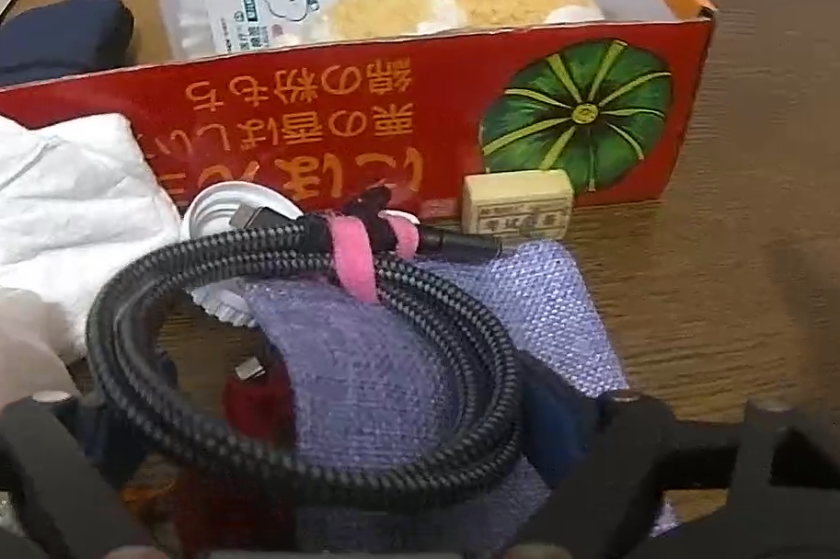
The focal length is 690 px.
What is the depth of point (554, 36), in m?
0.168
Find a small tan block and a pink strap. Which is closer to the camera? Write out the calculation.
Small tan block: at (518, 206), depth ≈ 19.5 cm
Pink strap: at (353, 256), depth ≈ 15.6 cm
Compare the depths: 15.6 < 19.5
Answer: pink strap
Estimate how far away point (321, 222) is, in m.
0.161
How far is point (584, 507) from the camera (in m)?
0.069
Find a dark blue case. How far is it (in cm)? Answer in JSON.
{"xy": [58, 44], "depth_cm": 26.7}
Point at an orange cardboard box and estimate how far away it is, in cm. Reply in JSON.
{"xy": [582, 105], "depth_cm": 18.5}
